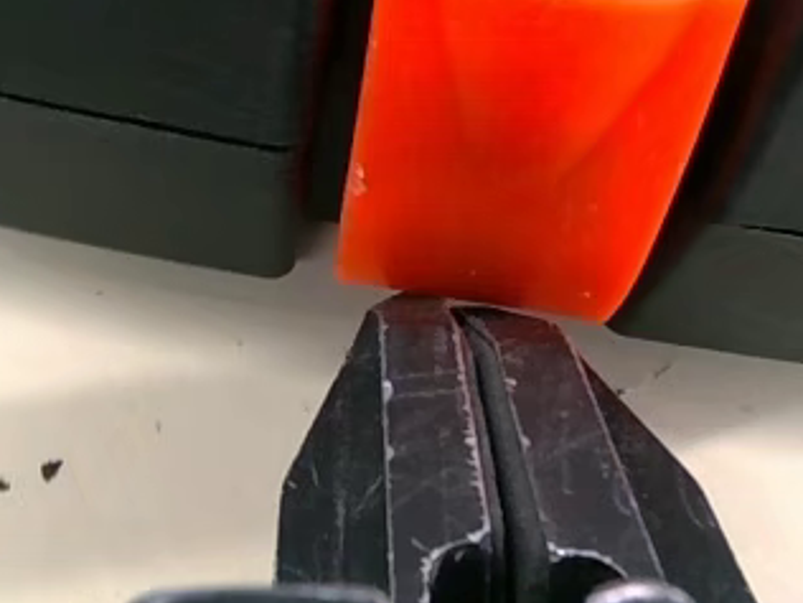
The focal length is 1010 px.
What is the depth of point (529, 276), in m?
0.091
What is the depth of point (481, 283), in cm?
9.2
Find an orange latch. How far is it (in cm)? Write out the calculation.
Location: (534, 115)
Edge pixels: (362, 79), (698, 134)
Apparent size = √((698 - 362)² + (134 - 79)²) = 340 px
True size ≈ 2.6 cm
Distance = focal length × true size / apparent size = 1010 × 2.6 / 340 = 7.7 cm
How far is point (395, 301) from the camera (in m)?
0.094
